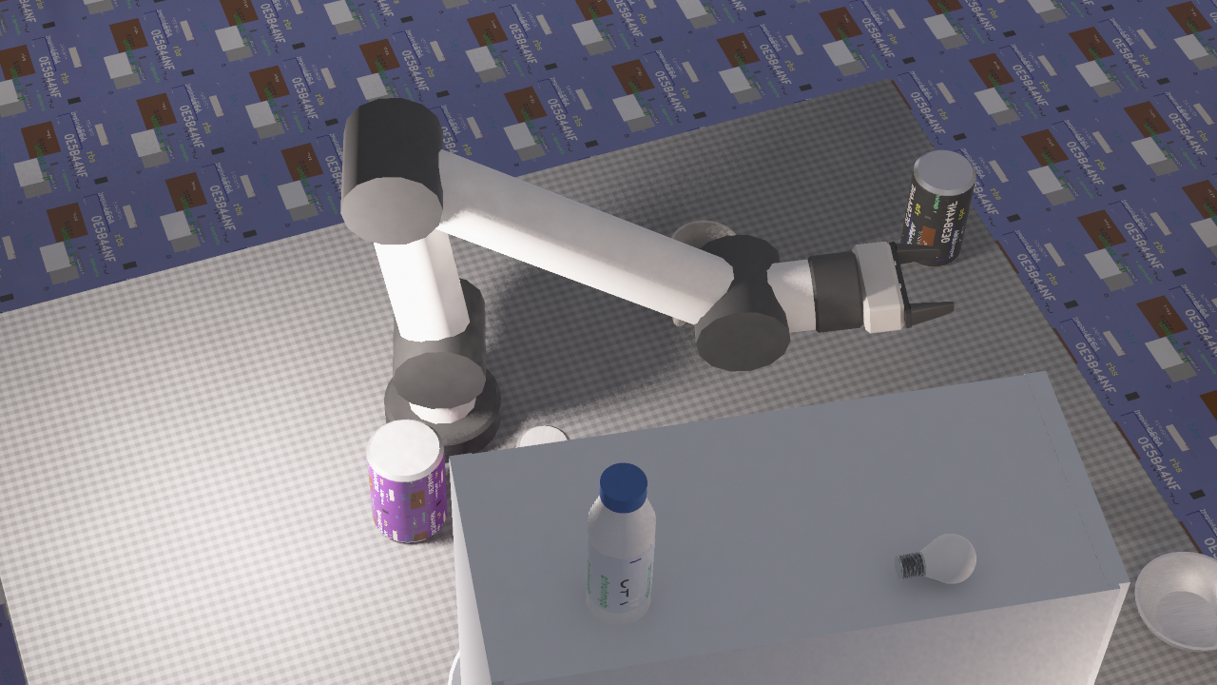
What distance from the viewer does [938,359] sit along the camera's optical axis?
2416 millimetres

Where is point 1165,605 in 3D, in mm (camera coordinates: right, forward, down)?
(538, 2223, 254)

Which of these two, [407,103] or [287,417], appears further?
[287,417]

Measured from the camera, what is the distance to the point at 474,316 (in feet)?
7.366

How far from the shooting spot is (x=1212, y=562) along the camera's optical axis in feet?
7.294

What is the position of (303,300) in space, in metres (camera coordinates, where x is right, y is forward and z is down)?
(-0.325, 2.448, -0.045)

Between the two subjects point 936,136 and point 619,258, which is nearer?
point 619,258

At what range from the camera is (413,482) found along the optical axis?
2175mm

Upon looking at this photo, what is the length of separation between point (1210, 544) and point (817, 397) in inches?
40.88

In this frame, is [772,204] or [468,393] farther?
[772,204]

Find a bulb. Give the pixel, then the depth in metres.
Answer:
(939, 560), 1.543 metres

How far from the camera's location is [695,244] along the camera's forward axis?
96.31 inches

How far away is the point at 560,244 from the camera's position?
2106 mm

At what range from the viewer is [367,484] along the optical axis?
7.539 ft

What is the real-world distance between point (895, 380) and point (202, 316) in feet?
2.400

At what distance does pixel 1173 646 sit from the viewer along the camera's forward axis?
217.2 cm

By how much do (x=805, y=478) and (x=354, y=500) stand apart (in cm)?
77.6

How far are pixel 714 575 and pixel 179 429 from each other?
0.926m
